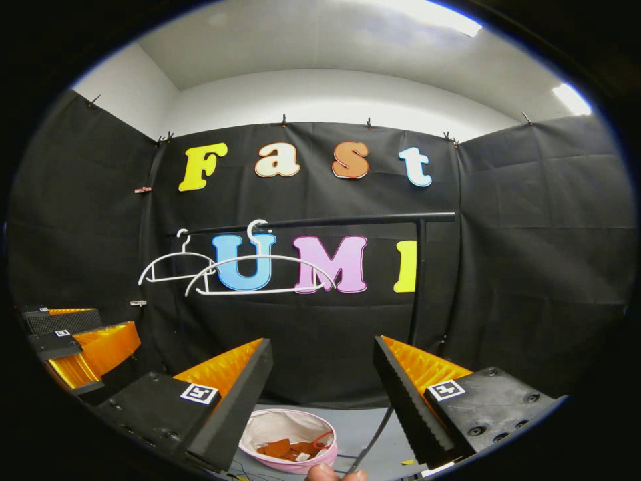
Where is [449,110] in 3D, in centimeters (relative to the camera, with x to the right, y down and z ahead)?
(109.8, -127.7, 126.0)

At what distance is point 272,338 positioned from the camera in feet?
3.246

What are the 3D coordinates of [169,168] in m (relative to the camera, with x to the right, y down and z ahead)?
(-0.898, -0.499, 0.981)

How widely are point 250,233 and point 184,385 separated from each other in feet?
1.544

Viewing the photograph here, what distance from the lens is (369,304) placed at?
3.401ft

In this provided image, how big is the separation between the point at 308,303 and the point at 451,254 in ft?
2.780

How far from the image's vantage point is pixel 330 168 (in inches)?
43.36

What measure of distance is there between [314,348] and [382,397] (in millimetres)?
732

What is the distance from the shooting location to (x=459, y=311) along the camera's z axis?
0.974 m

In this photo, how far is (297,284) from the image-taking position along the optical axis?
3.325 feet

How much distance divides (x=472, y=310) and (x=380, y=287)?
0.583 m

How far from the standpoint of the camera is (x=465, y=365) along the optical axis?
847 mm

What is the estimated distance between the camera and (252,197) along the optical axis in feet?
3.439

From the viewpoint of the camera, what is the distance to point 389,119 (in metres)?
1.213

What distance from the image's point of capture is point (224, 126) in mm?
1089

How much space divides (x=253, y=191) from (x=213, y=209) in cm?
23.9

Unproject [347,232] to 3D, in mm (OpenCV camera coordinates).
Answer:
(134, -43, 1055)

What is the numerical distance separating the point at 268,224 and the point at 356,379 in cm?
117.7
